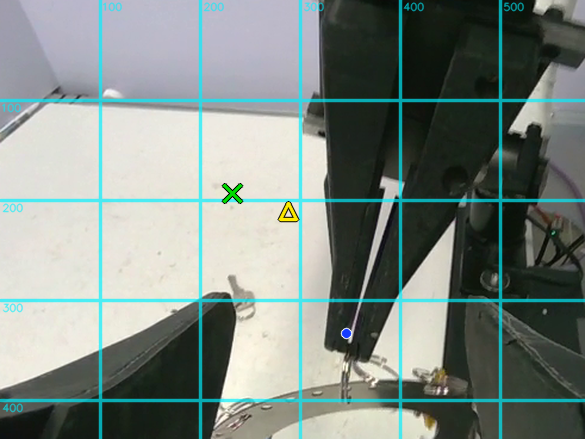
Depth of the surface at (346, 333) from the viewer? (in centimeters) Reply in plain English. The surface at (346, 333) is at a depth of 18.5cm.
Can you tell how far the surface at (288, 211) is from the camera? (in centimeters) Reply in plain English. The range from the camera to the surface at (288, 211) is 65.9cm.
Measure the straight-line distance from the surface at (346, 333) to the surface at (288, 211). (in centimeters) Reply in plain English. Going straight from the surface at (346, 333) to the surface at (288, 211) covers 47.7cm.
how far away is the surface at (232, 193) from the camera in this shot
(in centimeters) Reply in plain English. Looking through the camera, the surface at (232, 193) is about 70.2cm away.
